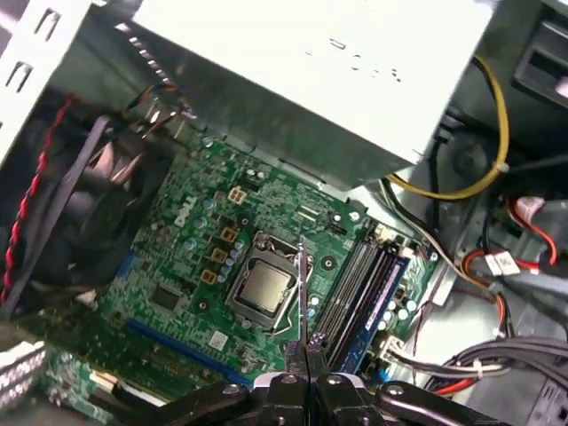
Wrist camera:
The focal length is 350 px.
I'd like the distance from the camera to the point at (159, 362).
243 mm
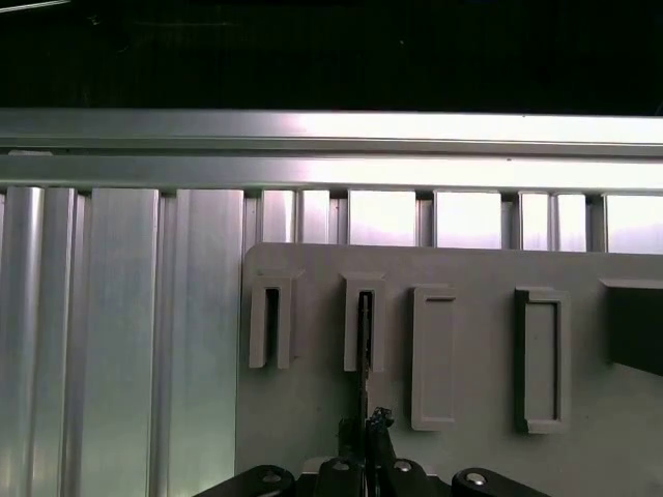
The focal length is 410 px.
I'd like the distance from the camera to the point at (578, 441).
178 mm
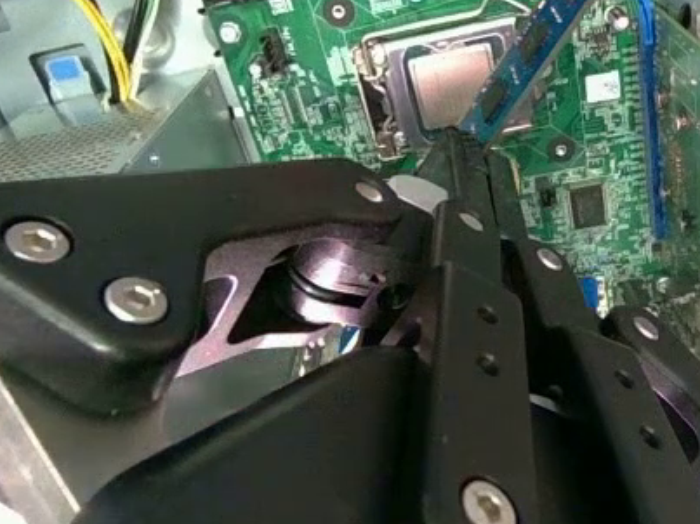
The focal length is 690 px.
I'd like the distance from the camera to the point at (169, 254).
85 mm
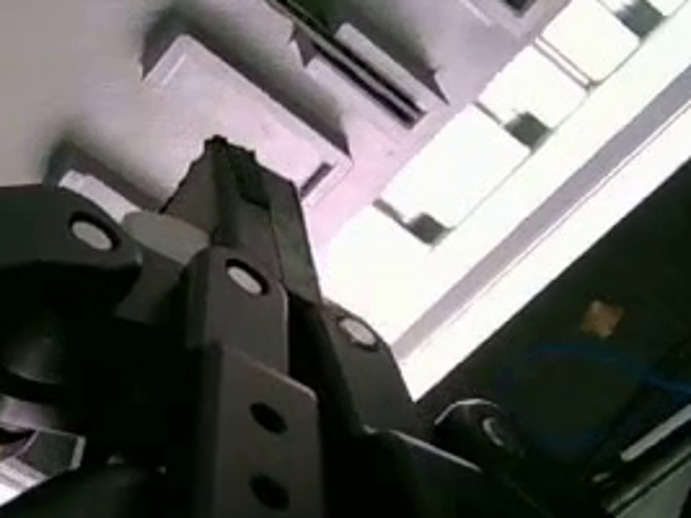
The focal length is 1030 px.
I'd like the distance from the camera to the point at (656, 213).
1271 mm
